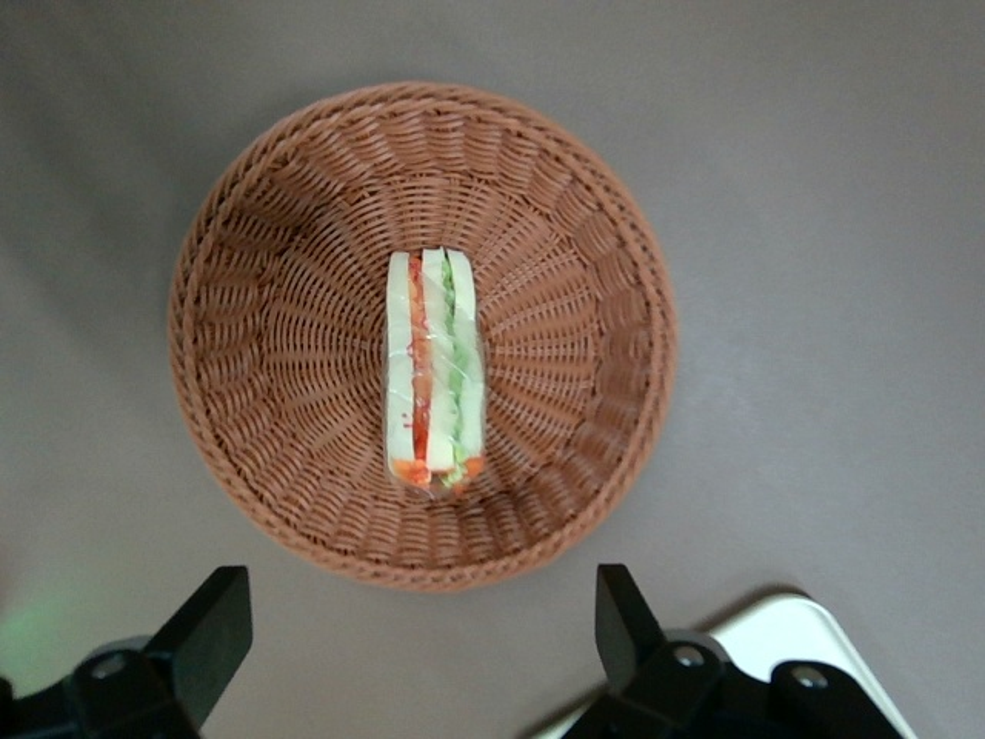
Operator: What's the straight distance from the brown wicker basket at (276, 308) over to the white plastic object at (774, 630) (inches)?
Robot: approx. 16.1 inches
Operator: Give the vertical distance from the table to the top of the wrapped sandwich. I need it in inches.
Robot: approx. 5.0 inches
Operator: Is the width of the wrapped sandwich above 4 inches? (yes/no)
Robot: no
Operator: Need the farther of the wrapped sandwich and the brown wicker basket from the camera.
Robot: the brown wicker basket
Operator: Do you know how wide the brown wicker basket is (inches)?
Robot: approx. 11.3 inches
